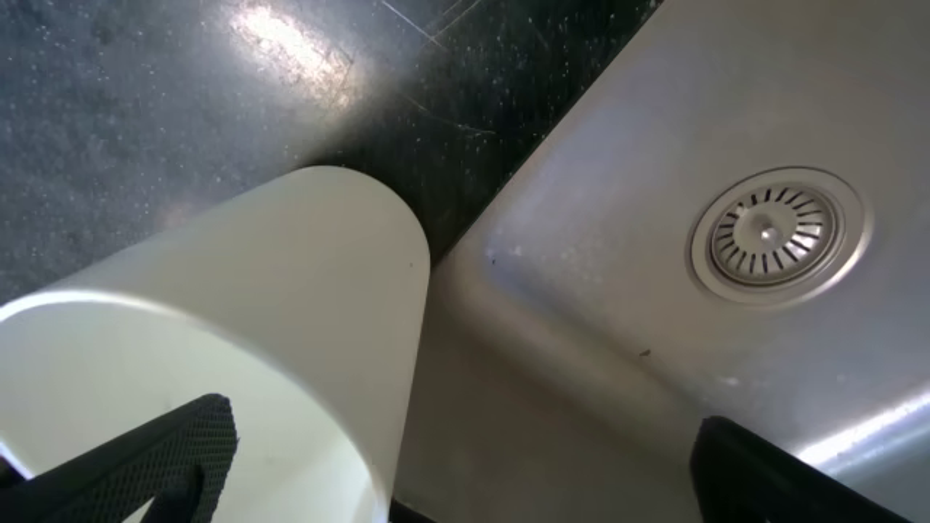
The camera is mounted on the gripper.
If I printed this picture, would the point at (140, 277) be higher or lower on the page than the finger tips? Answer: higher
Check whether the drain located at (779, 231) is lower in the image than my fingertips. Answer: no
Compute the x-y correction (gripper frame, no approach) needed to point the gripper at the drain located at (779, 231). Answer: 20.8 cm to the right / 5.4 cm down
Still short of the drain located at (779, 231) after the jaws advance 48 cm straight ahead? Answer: no
